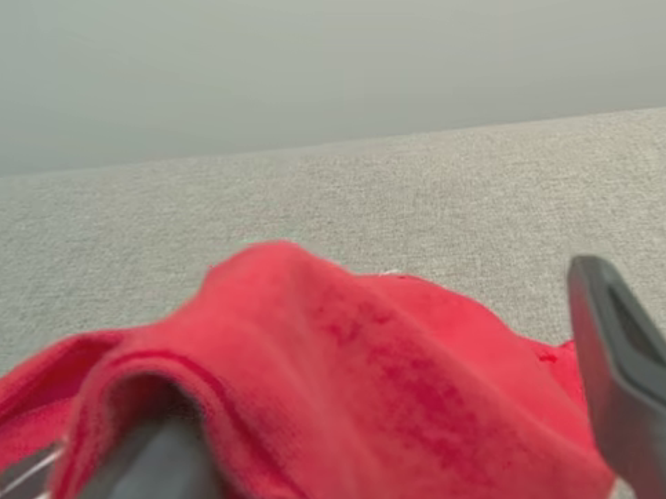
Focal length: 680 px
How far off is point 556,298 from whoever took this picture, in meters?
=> The depth is 0.267 m.
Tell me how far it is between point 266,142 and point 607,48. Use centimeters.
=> Looks like 33.5 cm.
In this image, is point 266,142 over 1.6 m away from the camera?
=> No.
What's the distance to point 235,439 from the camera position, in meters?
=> Estimated at 0.081 m.
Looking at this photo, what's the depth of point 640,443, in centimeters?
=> I'd say 7.6 cm.
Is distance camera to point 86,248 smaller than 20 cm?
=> No.
